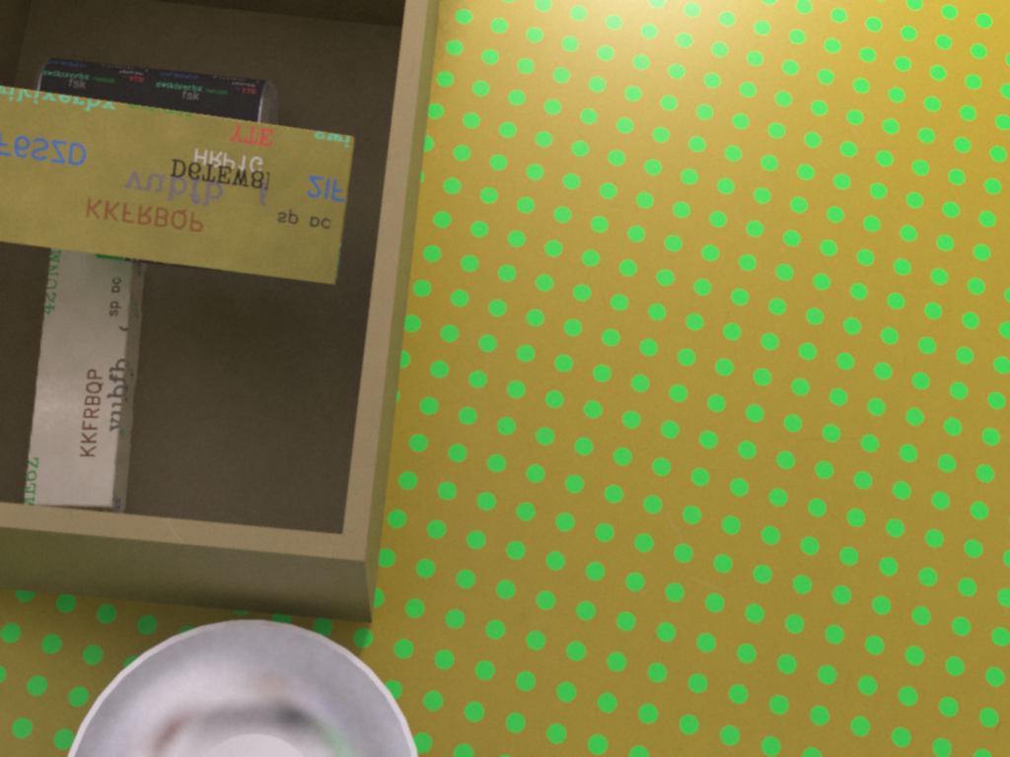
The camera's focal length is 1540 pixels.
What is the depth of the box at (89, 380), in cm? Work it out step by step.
Real size ≈ 5.2 cm
Edges: (38, 376), (135, 385)
Apparent size = √((135 − 38)² + (385 − 376)²) = 97 px
Depth = focal length × real size ÷ apparent size = 1540 × 5.2 ÷ 97 = 82.6 cm
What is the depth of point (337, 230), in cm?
75.3
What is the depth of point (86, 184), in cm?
73.5
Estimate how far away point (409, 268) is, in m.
0.89
